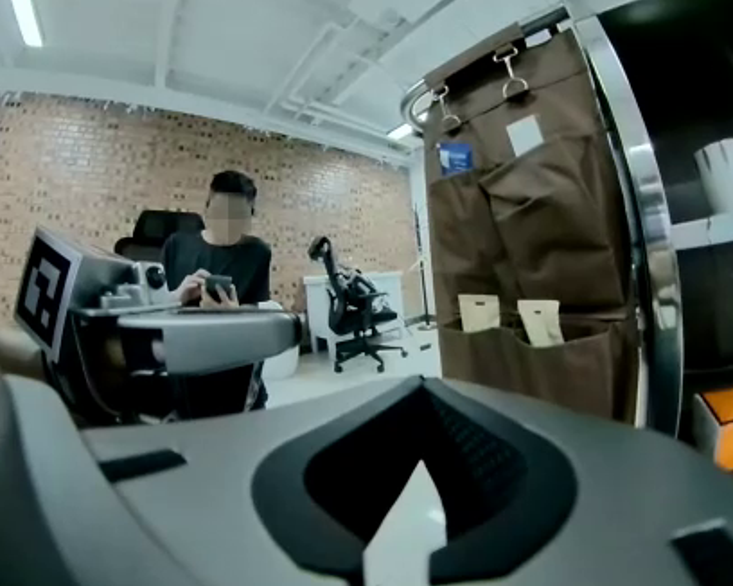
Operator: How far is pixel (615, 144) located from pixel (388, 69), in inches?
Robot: ~108.2 in
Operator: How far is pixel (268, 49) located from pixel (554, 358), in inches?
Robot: ~114.8 in
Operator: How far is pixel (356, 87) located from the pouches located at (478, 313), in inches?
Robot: ~114.3 in
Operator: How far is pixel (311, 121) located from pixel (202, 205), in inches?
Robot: ~64.4 in
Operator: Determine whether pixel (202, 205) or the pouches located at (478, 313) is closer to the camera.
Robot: the pouches located at (478, 313)
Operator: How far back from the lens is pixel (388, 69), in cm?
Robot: ~205.5 cm
